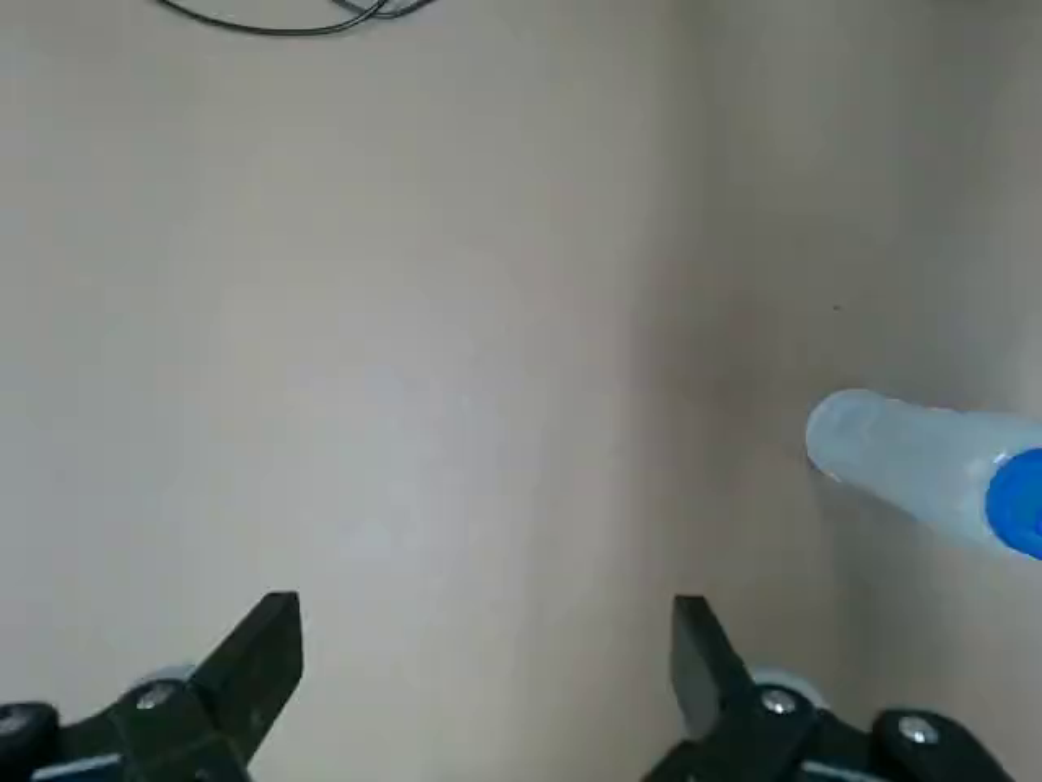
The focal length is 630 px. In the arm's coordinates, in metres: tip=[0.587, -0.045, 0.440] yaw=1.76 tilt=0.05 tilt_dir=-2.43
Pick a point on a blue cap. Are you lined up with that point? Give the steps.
Blue cap: at (1015, 489)
Going straight down, the gripper lands at: (535, 417)
Error right in the picture: about 0.274 m
Error up in the picture: about -0.015 m
Picture right, in the arm's axes = (cos(yaw), sin(yaw)) = (cos(1.76), sin(1.76)) = (-0.188, 0.982)
Picture up, in the arm's axes = (-sin(yaw), cos(yaw)) = (-0.982, -0.188)
Move = error right * picture right + error up * picture up = 0.274 * (-0.188, 0.982) + (-0.015) * (-0.982, -0.188) = (-0.037, 0.272) m
New position = tip + move = (0.587, -0.045) + (-0.037, 0.272) = (0.550, 0.227) m
Length of the move = sqrt((-0.037)^2 + 0.272^2) = 0.275 m
Lined up (within 0.02 m)? 0.275 >= 0.02, so no
